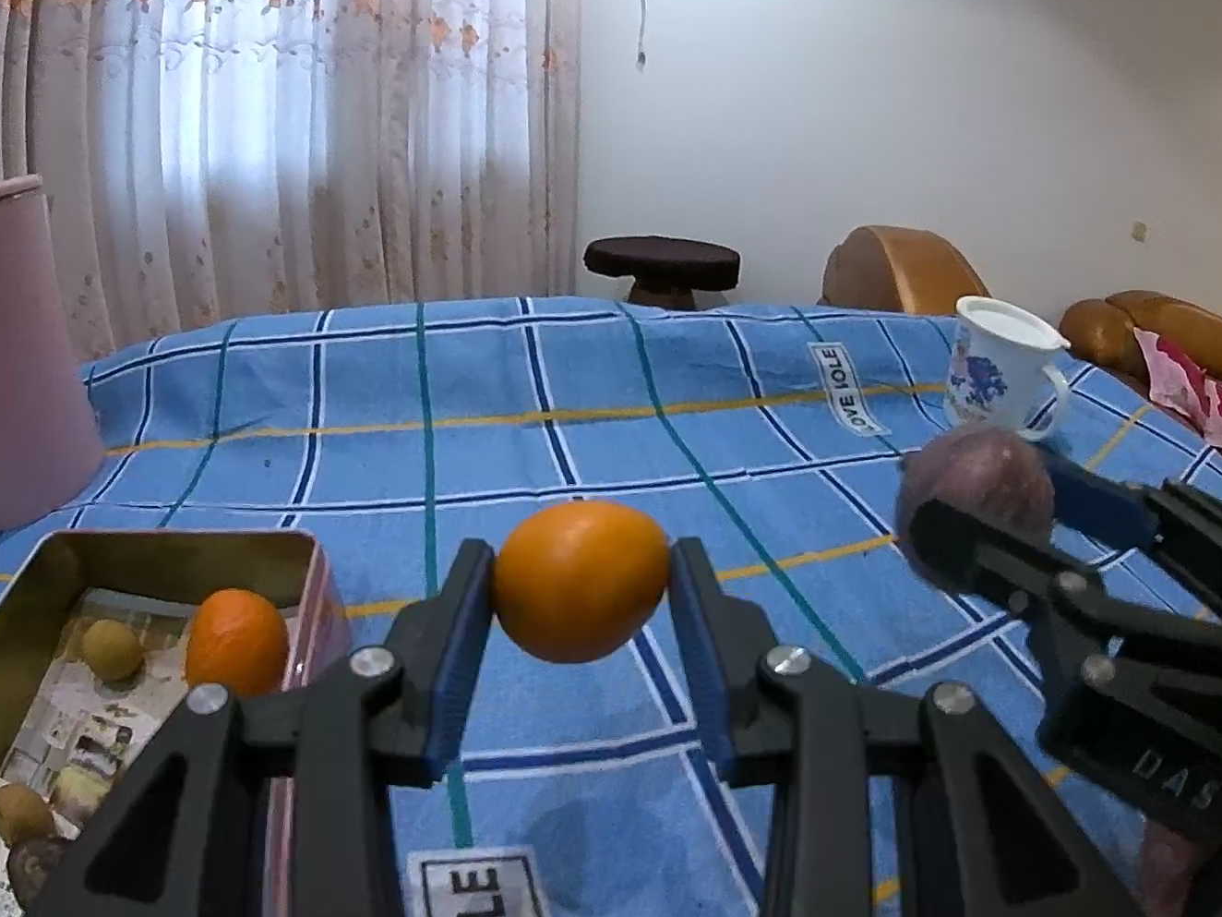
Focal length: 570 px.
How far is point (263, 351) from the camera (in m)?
0.365
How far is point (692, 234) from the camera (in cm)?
245.3
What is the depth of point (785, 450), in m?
0.351
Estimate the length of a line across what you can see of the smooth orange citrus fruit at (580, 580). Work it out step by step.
Physical span ~ 3.4 cm
Endpoints: (580, 500), (580, 661)
Apparent span = 661 - 500 = 161 px
